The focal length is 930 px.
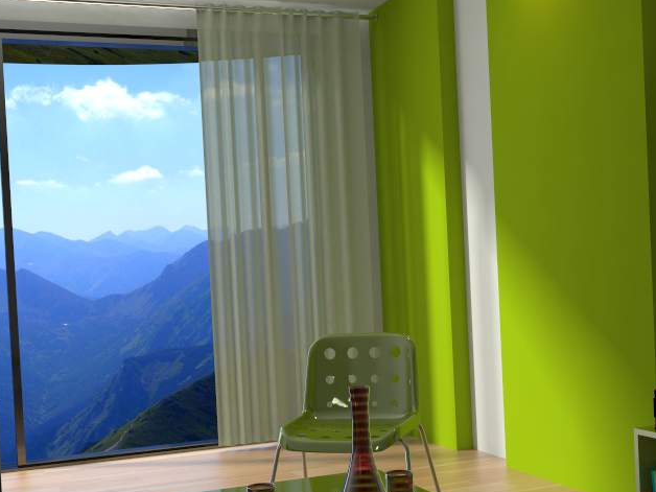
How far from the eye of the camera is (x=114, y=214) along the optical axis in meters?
11.4

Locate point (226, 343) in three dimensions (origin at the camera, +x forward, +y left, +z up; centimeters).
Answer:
(536, 59, -57)

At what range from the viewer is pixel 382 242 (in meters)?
5.85

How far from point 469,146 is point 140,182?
7.10 meters

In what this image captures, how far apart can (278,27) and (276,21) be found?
0.04 metres

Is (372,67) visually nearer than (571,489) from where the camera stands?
No

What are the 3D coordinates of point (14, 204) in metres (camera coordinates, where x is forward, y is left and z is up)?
(11.02, 3.73, 0.49)

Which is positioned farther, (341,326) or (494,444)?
(341,326)

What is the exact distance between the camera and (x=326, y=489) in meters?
2.80

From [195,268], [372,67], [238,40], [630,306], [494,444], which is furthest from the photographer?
[195,268]

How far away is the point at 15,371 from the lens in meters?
5.10

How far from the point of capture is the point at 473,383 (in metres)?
5.05

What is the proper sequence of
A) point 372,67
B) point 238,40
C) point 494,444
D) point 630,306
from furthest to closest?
point 372,67, point 238,40, point 494,444, point 630,306

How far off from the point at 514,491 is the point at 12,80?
890 centimetres

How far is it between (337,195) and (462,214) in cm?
91

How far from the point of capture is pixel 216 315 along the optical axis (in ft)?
17.7

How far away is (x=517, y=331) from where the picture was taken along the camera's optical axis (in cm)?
445

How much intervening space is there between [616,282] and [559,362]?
55 centimetres

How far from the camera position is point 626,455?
374 centimetres

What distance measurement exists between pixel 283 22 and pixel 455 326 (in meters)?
2.10

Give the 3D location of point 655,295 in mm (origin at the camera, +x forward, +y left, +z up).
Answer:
(3582, -1263, -191)

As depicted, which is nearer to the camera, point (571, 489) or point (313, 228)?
point (571, 489)

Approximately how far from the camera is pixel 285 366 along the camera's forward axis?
5.51 metres
